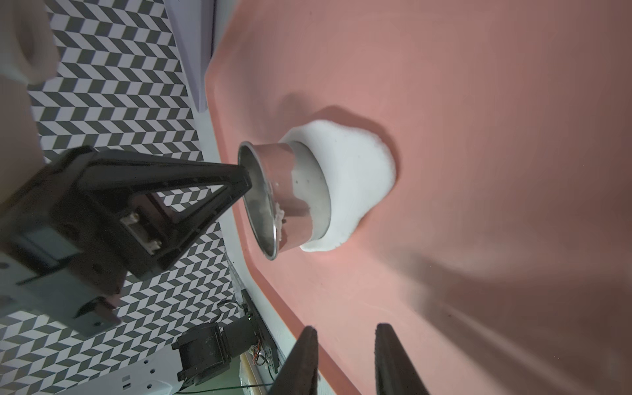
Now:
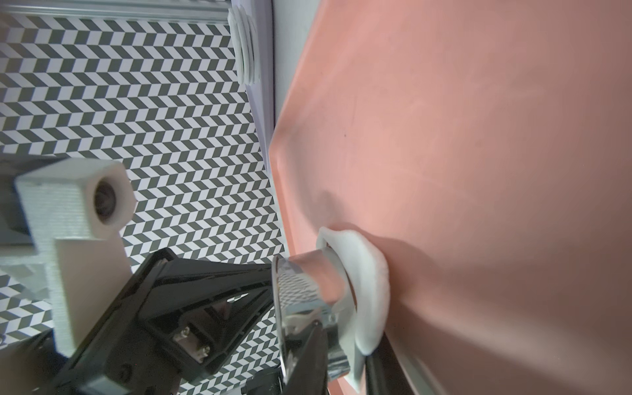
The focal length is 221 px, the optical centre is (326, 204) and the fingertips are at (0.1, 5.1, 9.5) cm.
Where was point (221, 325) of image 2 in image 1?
[171, 226]
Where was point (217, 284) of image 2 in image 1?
[169, 172]
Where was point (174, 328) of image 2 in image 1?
[122, 208]
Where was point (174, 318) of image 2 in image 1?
[123, 196]
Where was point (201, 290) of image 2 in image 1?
[151, 174]
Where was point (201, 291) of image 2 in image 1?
[151, 174]
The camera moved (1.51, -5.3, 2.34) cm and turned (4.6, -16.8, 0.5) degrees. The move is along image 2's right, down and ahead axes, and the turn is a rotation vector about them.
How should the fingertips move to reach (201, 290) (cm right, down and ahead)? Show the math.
In image 1: (151, 174)
Lens distortion: small, but non-square pixels can throw off triangulation
Estimated depth ~ 13.5 cm
Right of the camera ~ -7.7 cm
Down from the camera ~ 4.9 cm
Offset = (right, down, depth) - fingertips = (-7.7, 4.9, 13.5) - (0.1, 5.1, 9.5) = (-7.8, -0.2, 4.0) cm
Is that point where the fingertips would close? no
